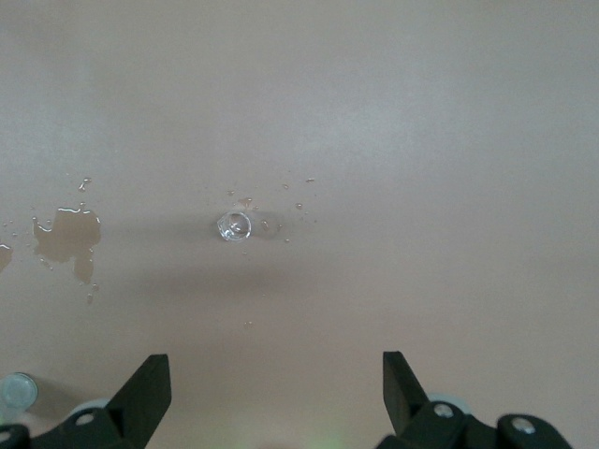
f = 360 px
Q: What's the depth to the spot at pixel (x=43, y=43)?
(a) 15 inches
(b) 10 inches
(c) 36 inches
(d) 23 inches
A: d
Q: Let me know the depth of the spot at pixel (x=36, y=166).
(a) 24 inches
(b) 43 inches
A: a
Q: What distance separates the spot at pixel (x=357, y=133) from the camera?
(a) 24 inches
(b) 52 inches
(c) 112 inches
A: a
Q: Judging from the image, how far is the spot at pixel (x=43, y=43) from the spot at pixel (x=481, y=169)?
(a) 58 inches
(b) 222 inches
(c) 114 inches
(d) 30 inches
A: d
Q: From the camera, how far is the spot at pixel (x=479, y=292)?
(a) 12 inches
(b) 39 inches
(c) 26 inches
(d) 17 inches
A: c
Q: I'm checking: the spot at pixel (x=533, y=147) further than 20 inches from the camera?
(a) Yes
(b) No
A: a
Q: Roughly how far is the spot at pixel (x=36, y=166) from the spot at pixel (x=533, y=147) in the actual scene?
(a) 16 inches
(b) 34 inches
(c) 7 inches
(d) 73 inches
A: b
